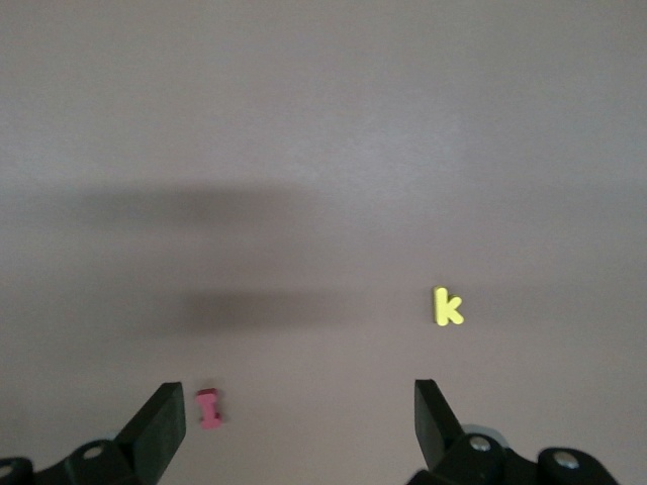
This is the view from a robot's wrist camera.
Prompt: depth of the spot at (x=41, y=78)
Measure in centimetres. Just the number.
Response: 28

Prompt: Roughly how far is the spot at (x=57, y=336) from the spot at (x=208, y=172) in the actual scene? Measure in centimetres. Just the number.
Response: 18

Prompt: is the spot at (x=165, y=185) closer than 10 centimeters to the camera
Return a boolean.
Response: False

